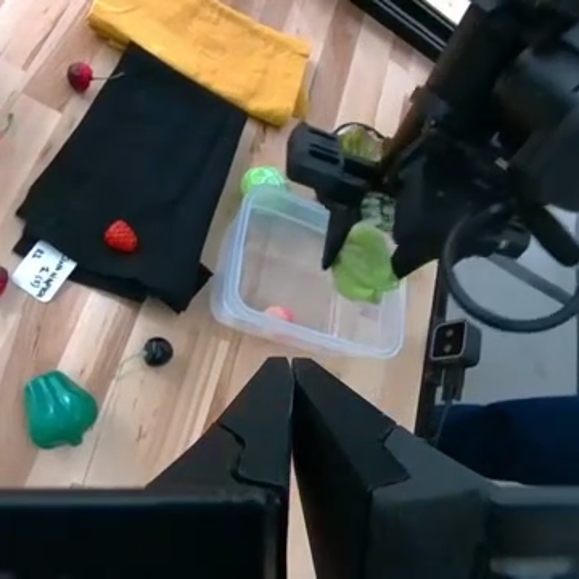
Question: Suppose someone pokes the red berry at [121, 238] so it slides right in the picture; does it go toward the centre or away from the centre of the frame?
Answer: toward the centre

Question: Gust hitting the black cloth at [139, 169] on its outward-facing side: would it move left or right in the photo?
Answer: right

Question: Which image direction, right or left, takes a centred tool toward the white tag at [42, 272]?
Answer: left

